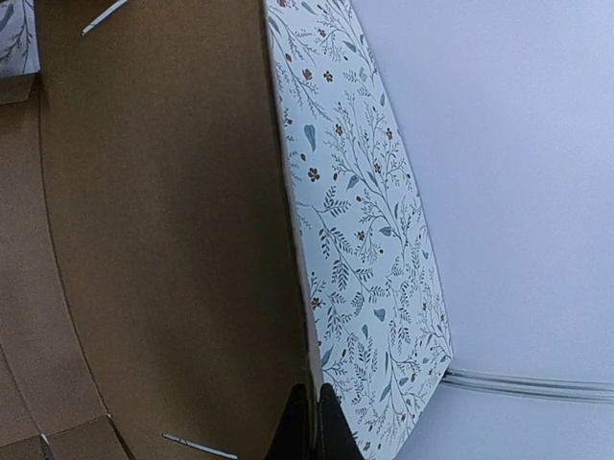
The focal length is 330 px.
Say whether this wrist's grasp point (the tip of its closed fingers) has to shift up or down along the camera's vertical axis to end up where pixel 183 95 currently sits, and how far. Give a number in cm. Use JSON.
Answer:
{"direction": "up", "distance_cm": 10.2}

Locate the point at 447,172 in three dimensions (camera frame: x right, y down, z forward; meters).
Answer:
(0.226, -0.092, 0.496)

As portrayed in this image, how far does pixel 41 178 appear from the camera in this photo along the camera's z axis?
6.77 inches

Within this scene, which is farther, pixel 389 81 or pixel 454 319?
pixel 454 319

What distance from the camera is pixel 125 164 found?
0.13 meters

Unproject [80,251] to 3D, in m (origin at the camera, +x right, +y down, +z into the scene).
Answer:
(-0.138, 0.014, 0.164)

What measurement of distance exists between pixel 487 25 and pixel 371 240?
354 millimetres

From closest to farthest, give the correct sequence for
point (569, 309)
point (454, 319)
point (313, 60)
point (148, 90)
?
point (148, 90)
point (313, 60)
point (569, 309)
point (454, 319)

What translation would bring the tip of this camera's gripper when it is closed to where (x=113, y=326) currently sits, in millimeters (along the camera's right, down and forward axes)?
(-115, 4, 69)

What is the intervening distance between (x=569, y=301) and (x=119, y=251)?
0.62 m

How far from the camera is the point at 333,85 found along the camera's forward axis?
1.315 feet

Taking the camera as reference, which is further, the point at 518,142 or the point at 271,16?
the point at 518,142

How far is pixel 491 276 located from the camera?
51.4 cm

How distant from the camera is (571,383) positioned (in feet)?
1.50

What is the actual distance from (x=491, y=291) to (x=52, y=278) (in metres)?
0.62

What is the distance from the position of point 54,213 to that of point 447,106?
0.50 m

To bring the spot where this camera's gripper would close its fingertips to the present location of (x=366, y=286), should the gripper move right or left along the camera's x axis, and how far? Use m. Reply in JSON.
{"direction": "right", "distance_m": 0.074}

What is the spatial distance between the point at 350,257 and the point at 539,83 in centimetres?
35.9

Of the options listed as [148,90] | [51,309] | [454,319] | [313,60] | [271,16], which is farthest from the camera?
[454,319]

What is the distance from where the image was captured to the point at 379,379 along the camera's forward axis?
0.43 meters

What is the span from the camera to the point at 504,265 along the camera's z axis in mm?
491

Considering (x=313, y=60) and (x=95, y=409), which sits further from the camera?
(x=313, y=60)

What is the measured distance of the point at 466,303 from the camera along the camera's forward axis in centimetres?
57.1

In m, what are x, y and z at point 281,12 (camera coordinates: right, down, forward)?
(-0.033, -0.266, 0.344)

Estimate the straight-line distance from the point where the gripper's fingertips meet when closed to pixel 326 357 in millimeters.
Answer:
285

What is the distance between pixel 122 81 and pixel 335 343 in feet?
1.13

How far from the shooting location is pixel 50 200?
0.17m
